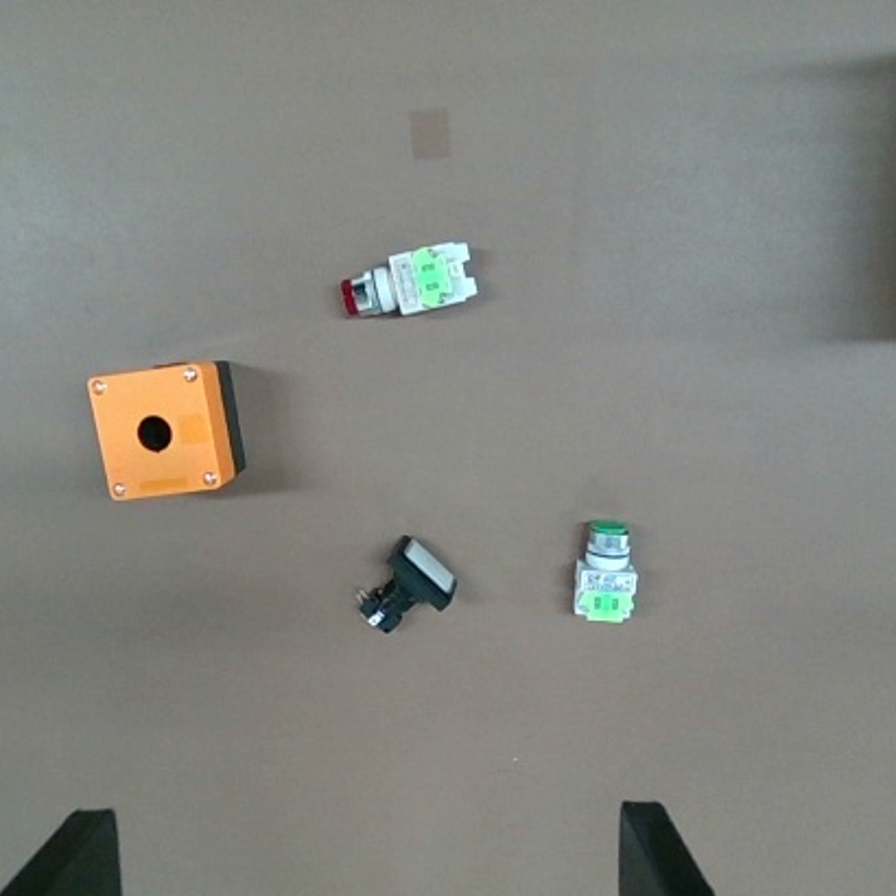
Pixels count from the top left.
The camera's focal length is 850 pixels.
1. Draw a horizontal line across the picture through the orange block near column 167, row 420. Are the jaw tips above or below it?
below
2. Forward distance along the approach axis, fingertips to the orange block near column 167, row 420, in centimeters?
about 35.6 cm
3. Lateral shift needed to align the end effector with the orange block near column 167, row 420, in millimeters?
left by 148 mm
